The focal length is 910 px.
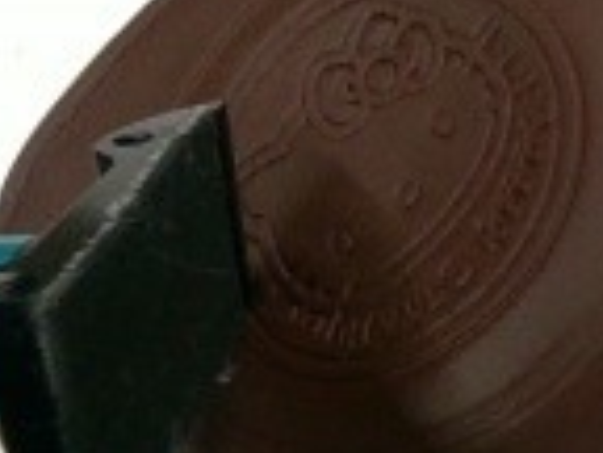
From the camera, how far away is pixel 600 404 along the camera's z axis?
0.077 m

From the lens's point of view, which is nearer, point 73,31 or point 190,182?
point 190,182

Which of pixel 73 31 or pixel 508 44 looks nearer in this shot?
pixel 508 44

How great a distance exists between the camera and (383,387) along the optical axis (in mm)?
87

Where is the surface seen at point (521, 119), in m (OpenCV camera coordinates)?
(0.021, -0.010, 0.085)

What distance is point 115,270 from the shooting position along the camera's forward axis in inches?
2.90

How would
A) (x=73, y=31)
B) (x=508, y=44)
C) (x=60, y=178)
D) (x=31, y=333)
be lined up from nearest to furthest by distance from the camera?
(x=31, y=333) < (x=508, y=44) < (x=60, y=178) < (x=73, y=31)

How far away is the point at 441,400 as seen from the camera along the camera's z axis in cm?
8.3

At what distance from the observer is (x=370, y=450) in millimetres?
86

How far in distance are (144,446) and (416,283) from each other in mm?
28

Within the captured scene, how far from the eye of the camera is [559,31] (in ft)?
0.284

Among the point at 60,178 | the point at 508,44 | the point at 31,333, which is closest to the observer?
the point at 31,333

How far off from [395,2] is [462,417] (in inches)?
1.79

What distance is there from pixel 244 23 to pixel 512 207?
0.147 feet

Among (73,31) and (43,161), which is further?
(73,31)

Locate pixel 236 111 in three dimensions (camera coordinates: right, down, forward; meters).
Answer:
(-0.007, -0.013, 0.108)

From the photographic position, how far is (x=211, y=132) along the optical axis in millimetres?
91

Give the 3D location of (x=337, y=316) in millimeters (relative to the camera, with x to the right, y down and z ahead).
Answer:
(4, 9, 92)

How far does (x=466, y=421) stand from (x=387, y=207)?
0.023 meters

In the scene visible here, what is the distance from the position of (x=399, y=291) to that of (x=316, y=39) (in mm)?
32

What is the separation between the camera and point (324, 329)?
0.304 ft

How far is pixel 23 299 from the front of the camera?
0.217ft

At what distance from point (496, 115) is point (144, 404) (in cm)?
4.1
